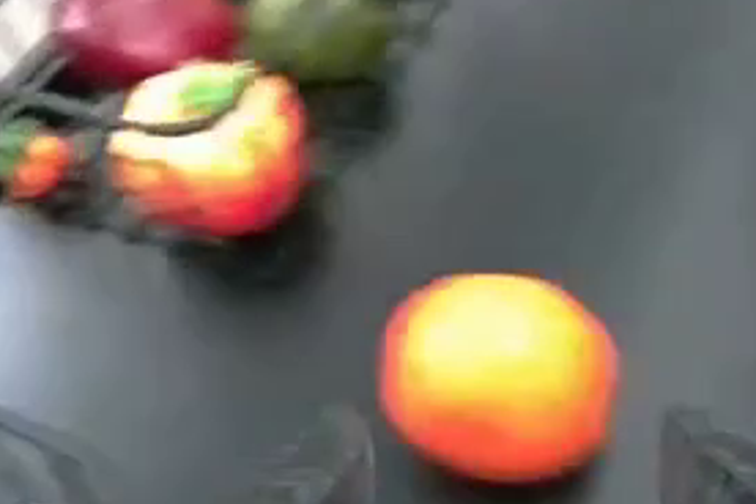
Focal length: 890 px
will need to grip the orange, how wide is it
a. 3.1 inches b. 6.0 inches c. 11.6 inches
Answer: a
So how far away from us is the orange in this picture?
a. 39.2 inches b. 74.4 inches c. 20.7 inches d. 10.9 inches
Answer: d
